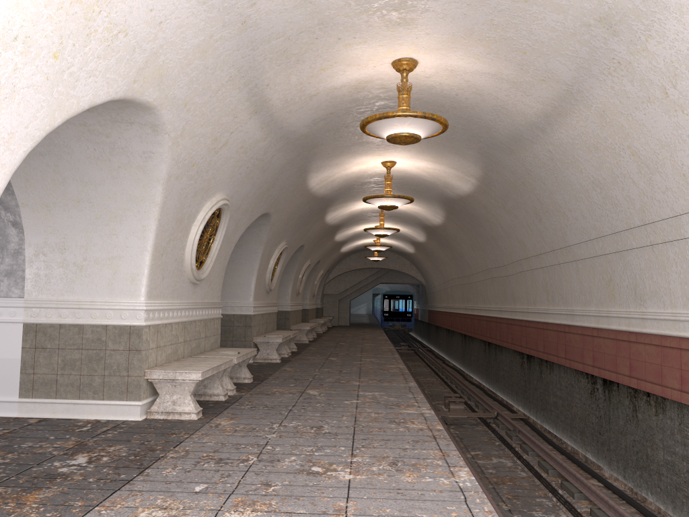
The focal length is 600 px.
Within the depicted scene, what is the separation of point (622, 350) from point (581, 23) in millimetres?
4306

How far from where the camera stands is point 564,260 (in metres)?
9.50

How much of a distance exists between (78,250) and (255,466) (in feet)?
10.6

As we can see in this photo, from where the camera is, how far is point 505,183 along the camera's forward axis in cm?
1005

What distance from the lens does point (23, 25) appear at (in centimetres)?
324

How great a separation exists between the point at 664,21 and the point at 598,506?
4.98 meters

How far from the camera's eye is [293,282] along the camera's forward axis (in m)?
18.4

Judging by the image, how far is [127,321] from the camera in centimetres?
624

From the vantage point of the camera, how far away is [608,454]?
821 cm

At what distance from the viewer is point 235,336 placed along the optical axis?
40.0ft

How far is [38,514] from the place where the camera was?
11.3ft

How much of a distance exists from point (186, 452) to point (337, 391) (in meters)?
3.74

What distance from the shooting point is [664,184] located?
5.94 metres

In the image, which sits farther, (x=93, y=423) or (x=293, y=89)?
(x=293, y=89)

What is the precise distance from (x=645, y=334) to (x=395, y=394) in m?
3.24

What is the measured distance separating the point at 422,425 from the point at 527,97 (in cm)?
388

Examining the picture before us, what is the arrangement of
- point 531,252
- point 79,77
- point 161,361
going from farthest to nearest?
point 531,252
point 161,361
point 79,77

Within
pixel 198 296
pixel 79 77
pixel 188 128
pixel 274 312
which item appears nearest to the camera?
pixel 79 77

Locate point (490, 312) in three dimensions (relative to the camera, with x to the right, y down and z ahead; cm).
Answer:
(382, 139, 1556)

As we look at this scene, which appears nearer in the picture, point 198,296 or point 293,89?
point 293,89

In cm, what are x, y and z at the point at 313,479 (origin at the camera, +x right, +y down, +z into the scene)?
(-22, 156, 422)

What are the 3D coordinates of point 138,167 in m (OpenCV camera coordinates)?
(-2.02, -0.89, 5.86)

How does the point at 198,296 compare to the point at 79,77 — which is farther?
the point at 198,296
